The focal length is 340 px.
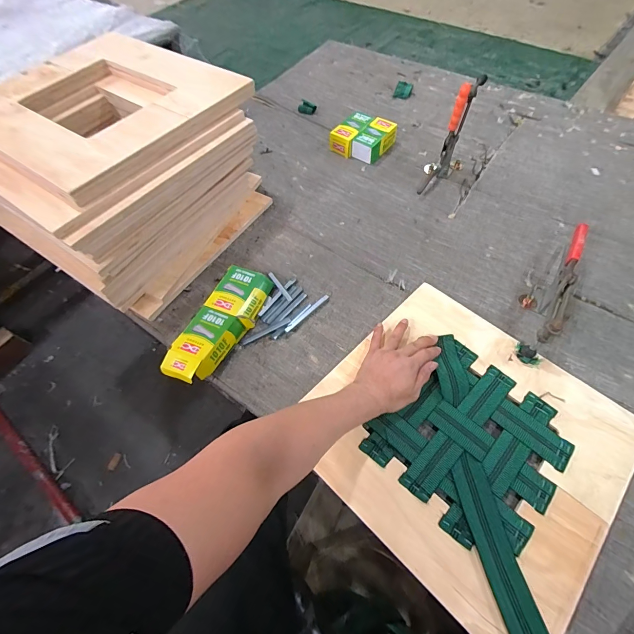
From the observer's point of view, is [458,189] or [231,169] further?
[458,189]

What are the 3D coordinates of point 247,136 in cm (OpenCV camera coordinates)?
(-14.0, -36.1, 69.1)

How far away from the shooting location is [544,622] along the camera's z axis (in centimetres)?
41.9

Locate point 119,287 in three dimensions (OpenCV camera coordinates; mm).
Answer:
(-363, -55, 634)

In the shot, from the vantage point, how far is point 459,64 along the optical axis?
6.875 ft

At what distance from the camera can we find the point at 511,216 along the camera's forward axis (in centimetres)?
78.4

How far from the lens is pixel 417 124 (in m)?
0.981

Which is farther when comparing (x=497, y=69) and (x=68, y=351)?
(x=497, y=69)

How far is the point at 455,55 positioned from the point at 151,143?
2.331 meters

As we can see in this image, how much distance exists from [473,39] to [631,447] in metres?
2.608

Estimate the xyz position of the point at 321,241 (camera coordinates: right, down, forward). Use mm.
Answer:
(9, -172, 782)

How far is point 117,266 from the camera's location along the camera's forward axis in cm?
60.0

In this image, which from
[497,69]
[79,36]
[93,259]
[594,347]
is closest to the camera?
[93,259]

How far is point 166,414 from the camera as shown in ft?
3.967

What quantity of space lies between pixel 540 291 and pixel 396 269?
0.927 ft

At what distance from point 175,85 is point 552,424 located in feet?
2.944

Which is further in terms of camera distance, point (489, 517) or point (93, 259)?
point (93, 259)

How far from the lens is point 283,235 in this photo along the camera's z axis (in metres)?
0.798

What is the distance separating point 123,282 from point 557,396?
2.549 ft

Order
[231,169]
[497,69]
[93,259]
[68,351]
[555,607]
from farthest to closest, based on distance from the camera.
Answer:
1. [497,69]
2. [68,351]
3. [231,169]
4. [93,259]
5. [555,607]

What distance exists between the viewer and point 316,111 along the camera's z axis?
40.96 inches

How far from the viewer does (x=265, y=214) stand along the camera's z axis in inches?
32.69

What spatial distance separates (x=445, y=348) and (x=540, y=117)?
81.0 centimetres
